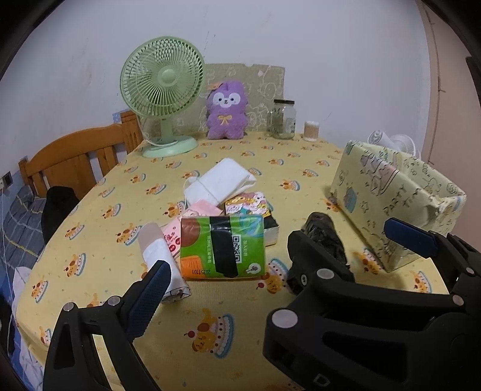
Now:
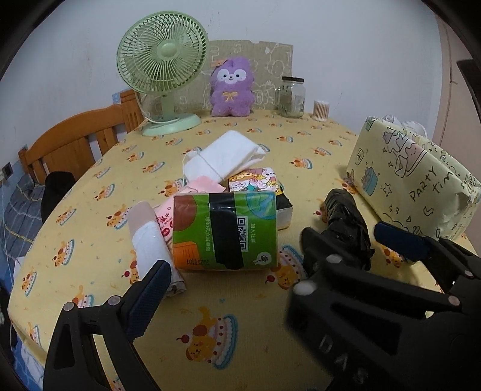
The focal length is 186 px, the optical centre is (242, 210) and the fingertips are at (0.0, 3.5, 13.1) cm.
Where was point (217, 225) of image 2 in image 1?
[216, 242]
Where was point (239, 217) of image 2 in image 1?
[234, 236]
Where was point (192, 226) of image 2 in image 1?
[196, 243]
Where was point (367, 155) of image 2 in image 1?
[347, 176]
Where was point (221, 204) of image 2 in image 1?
[220, 226]
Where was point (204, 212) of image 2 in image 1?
[206, 232]
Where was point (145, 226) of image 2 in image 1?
[154, 243]
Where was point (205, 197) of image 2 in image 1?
[206, 220]
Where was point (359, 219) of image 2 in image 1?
[336, 239]
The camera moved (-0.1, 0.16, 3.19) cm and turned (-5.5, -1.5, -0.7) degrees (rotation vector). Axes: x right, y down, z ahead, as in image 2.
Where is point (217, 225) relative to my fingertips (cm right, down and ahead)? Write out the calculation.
Match in image 1: (216, 242)
Lens distortion: small
With the camera's turn undone = (216, 242) rotated by (5.5, 1.5, 0.7) degrees = (221, 224)
Shift in x = 221 − 217 = 4 px, too small to triangulate
Depth ≈ 12.1 cm
Right of the camera = (x − centre x) × depth / focal length = (217 − 242) × 12.1 / 186 = -1.6 cm
Down from the camera = (y − centre y) × depth / focal length = (225 − 210) × 12.1 / 186 = 1.0 cm
Offset = (right, down, depth) − fingertips = (-1.6, 1.0, 12.1) − (0.0, 3.5, 13.1) = (-1.6, -2.5, -1.0) cm
If I closed now, would that point be between the fingertips? no
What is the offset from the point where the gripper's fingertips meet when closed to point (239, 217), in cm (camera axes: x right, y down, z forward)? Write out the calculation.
Match in image 1: (234, 236)
Lens distortion: small
With the camera's turn undone = (234, 236) rotated by (5.5, 1.5, 0.7) degrees = (239, 218)
Shift in y = 218 − 217 = 1 px, too small to triangulate
Depth ≈ 12.1 cm
Right of the camera = (x − centre x) × depth / focal length = (239 − 242) × 12.1 / 186 = -0.2 cm
Down from the camera = (y − centre y) × depth / focal length = (217 − 210) × 12.1 / 186 = 0.5 cm
Offset = (right, down, depth) − fingertips = (-0.2, 0.5, 12.1) − (0.0, 3.5, 13.1) = (-0.2, -3.0, -1.0) cm
If I closed now, would that point be between the fingertips? no
